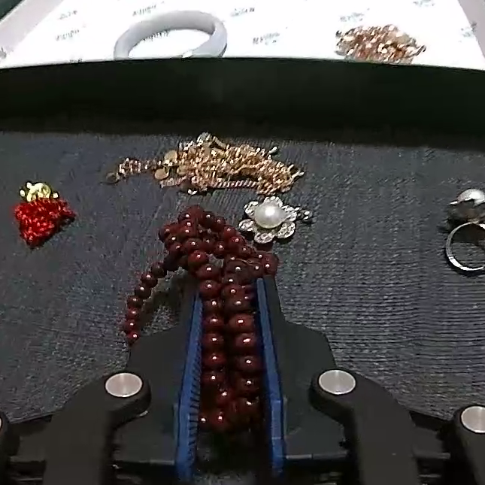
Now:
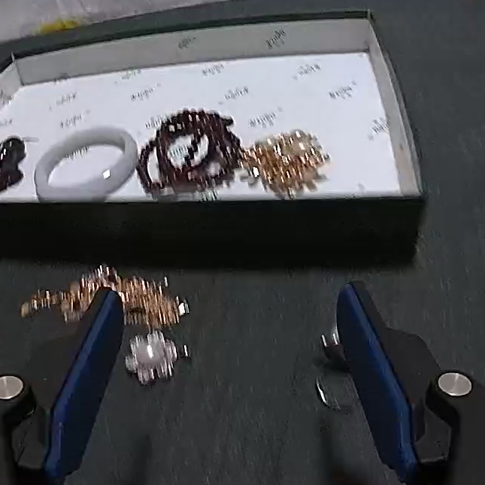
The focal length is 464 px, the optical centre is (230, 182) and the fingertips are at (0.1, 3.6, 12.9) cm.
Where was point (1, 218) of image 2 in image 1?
[85, 83]
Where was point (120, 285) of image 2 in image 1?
[224, 151]
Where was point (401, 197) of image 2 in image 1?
out of view
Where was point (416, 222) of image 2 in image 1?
out of view
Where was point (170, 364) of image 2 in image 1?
[289, 225]
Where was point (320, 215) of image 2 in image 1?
[431, 88]
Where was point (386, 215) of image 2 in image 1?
out of view
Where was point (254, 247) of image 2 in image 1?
[363, 118]
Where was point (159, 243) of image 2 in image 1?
[264, 111]
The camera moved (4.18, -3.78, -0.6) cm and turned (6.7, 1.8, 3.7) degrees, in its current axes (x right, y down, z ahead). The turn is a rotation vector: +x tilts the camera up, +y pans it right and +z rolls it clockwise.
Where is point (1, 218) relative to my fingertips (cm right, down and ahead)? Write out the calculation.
Same point in image 1: (85, 83)
Lens distortion: too large to triangulate
Depth by eye: about 22.2 cm
Right of the camera: about -12.0 cm
Down from the camera: about 1.9 cm
From the fingertips = (right, down, depth) - fingertips = (-12.0, 1.9, 22.2) - (0.1, 3.6, 12.9) = (-12.1, -1.7, 9.3) cm
Between the fingers? no
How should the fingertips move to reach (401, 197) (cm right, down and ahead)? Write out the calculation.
Same point in image 1: out of view, so can't triangulate
Depth by eye: about 17.6 cm
Right of the camera: about 6.8 cm
Down from the camera: about 0.6 cm
From the fingertips = (right, down, depth) - fingertips = (6.8, 0.6, 17.6) - (0.1, 3.6, 12.9) = (6.7, -3.0, 4.7) cm
Between the fingers? no
